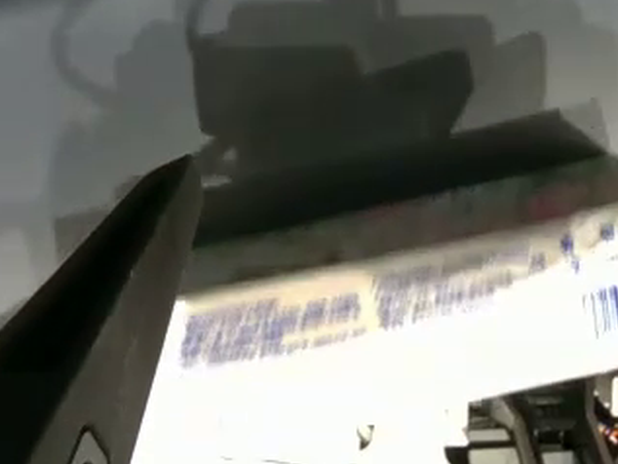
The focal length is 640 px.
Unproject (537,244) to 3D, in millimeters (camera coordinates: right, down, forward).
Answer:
(55, 3, 146)

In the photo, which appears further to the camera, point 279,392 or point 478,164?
point 478,164

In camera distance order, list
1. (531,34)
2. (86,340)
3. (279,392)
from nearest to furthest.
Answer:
(86,340), (279,392), (531,34)

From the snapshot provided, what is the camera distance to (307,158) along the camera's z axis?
0.214 m

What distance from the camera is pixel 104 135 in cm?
22.0

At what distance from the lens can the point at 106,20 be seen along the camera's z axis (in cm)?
21.3

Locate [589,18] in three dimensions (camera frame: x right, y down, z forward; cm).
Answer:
(9.3, -7.1, 19.5)

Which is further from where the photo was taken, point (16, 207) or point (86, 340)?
point (16, 207)

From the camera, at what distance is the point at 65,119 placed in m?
0.220

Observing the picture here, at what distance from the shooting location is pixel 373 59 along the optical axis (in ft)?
0.675

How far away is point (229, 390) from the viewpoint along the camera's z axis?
15.6 centimetres

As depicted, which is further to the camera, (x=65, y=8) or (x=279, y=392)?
(x=65, y=8)

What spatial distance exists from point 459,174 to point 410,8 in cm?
5.7

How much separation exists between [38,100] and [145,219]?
12.9cm

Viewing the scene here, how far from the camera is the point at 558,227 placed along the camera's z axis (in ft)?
0.479

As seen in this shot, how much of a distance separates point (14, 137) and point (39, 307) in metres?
0.147

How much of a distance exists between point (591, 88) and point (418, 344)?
113mm

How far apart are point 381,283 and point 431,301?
1.3 centimetres

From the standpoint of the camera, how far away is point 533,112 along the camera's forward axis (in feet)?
0.665

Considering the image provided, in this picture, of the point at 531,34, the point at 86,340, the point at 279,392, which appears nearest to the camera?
the point at 86,340

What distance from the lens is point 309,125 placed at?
21.2 centimetres

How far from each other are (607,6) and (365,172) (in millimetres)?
98

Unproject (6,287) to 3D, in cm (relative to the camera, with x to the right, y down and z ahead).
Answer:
(-10.2, 1.9, 23.3)
